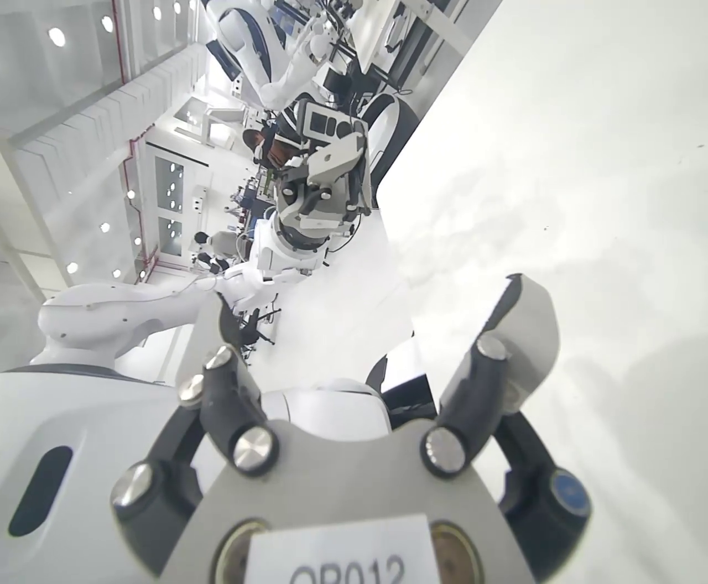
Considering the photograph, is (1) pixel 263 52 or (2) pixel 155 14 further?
(2) pixel 155 14

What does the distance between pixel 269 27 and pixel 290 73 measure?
0.310 m

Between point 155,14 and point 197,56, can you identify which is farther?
point 197,56

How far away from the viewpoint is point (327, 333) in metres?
2.294

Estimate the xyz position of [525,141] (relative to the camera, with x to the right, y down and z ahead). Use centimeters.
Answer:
(17.8, -14.7, 26.6)

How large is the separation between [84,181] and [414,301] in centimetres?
581.8

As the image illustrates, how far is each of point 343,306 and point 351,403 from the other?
1676 millimetres

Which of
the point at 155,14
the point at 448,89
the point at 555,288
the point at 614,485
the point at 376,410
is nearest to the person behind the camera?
the point at 614,485

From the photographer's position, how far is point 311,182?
0.648 feet

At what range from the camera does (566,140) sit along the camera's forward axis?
23.1 cm

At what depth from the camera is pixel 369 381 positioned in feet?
3.145

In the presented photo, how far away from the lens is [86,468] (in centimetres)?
26.7

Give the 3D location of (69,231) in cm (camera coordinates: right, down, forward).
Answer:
(-456.9, -75.8, 385.3)

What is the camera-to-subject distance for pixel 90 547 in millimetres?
238

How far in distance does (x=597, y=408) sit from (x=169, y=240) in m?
6.300

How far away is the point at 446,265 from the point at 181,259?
20.039 ft

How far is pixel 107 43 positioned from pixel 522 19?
243.90 inches

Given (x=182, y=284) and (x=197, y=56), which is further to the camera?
(x=197, y=56)

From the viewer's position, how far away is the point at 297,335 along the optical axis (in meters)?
2.974

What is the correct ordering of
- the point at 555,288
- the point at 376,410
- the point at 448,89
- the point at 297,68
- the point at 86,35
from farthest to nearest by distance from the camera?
1. the point at 86,35
2. the point at 297,68
3. the point at 376,410
4. the point at 448,89
5. the point at 555,288

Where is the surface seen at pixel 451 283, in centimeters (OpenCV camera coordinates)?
(11.6, 0.5, 31.0)

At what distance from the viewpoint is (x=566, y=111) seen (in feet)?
0.773

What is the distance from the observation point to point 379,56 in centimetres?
240.3
